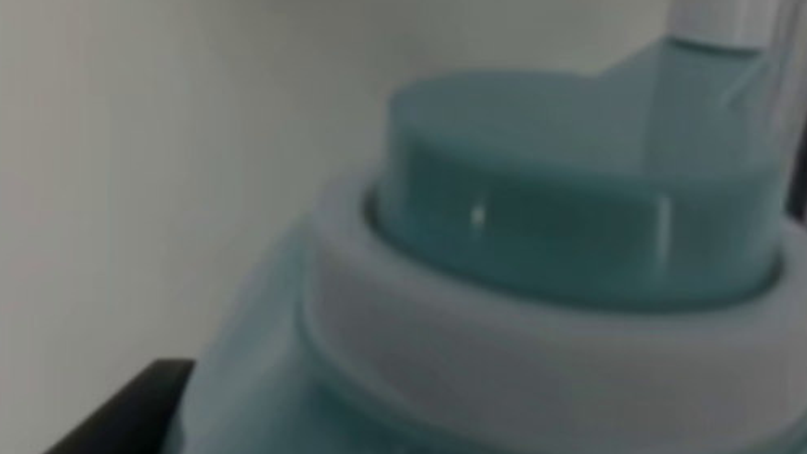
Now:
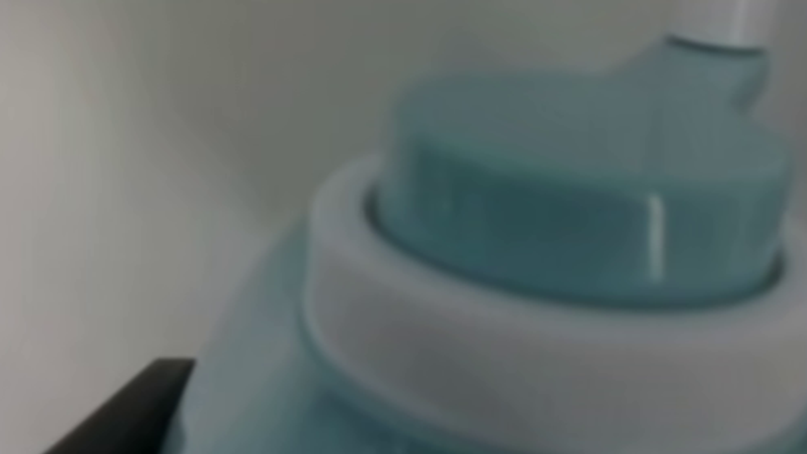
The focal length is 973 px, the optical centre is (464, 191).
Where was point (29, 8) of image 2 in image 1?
[181, 79]
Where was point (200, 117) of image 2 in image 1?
[293, 154]
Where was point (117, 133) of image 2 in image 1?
[236, 164]
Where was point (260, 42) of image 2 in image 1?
[337, 104]
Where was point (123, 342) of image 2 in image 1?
[232, 310]
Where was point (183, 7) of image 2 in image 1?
[286, 80]
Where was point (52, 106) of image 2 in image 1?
[192, 145]
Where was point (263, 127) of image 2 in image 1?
[336, 161]
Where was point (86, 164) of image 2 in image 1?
[213, 185]
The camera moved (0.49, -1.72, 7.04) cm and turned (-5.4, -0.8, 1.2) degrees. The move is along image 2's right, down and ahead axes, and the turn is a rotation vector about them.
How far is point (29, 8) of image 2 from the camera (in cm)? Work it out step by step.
Same point in image 1: (181, 79)
Lens distortion: small
With the camera's turn undone = (181, 79) rotated by (5.4, 0.8, -1.2) degrees = (188, -9)
Parallax in x = 188 - 29 = 159 px
Pixels from centre = 188 - 464 = -276 px
Depth = (focal length · move right - pixels from centre · move ahead) / parallax = (973 · 0.49 - (-276) · 7.04) / 159 = (476.77 - (-1943.04)) / 159 = 2419.81 / 159 = 15.2 cm
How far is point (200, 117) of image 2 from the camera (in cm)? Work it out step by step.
Same point in image 1: (293, 154)
Lens distortion: small
With the camera's turn undone = (293, 154) rotated by (5.4, 0.8, -1.2) degrees = (304, 65)
Parallax in x = 304 - 200 = 104 px
Pixels from centre = 304 - 464 = -160 px
Depth = (focal length · move right - pixels from centre · move ahead) / parallax = (973 · 0.49 - (-160) · 7.04) / 104 = (476.77 - (-1126.4)) / 104 = 1603.17 / 104 = 15.4 cm
